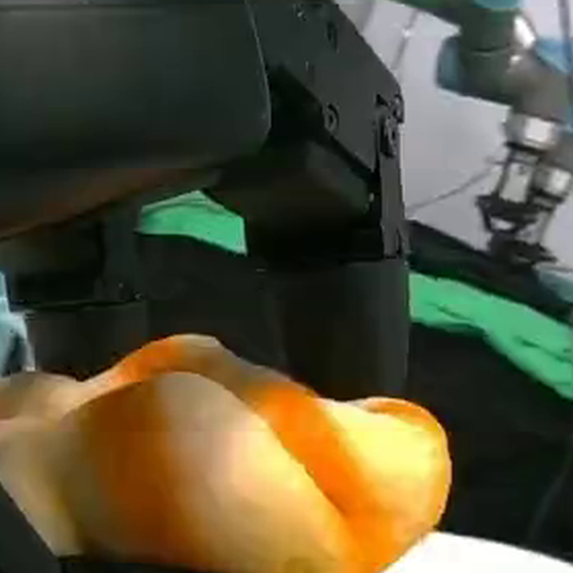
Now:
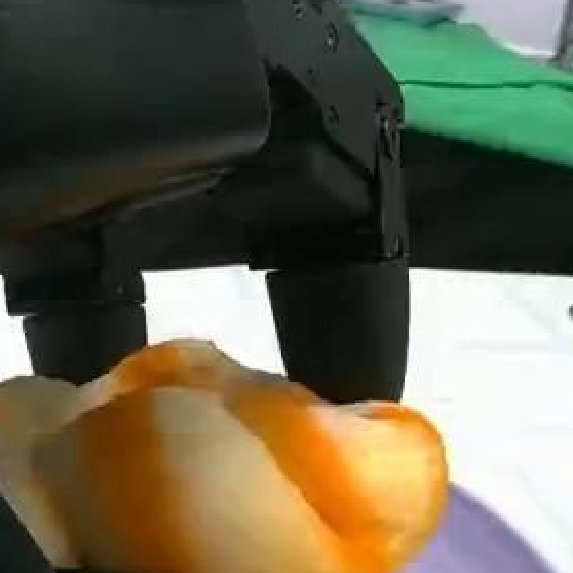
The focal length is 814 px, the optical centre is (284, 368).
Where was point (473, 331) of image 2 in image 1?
out of view
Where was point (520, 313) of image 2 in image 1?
out of view
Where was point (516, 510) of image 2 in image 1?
out of view
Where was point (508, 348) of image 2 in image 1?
out of view
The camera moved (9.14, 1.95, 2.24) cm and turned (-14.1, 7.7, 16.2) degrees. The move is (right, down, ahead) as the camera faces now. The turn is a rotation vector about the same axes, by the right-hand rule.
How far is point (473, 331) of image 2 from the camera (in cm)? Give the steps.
Match in image 1: out of view, so can't triangulate
Depth by eye ≈ 48.0 cm
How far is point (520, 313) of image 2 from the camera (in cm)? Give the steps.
Match in image 1: out of view, so can't triangulate
Depth by eye ≈ 51.8 cm
